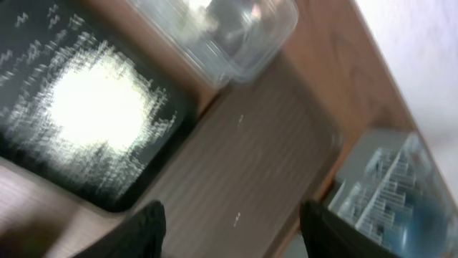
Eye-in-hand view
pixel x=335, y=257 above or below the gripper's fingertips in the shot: Below
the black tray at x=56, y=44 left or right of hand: Left
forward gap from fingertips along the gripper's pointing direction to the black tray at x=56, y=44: 228 mm
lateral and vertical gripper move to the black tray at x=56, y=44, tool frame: Left: 214 mm, then up: 42 mm
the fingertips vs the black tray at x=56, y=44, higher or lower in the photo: Lower
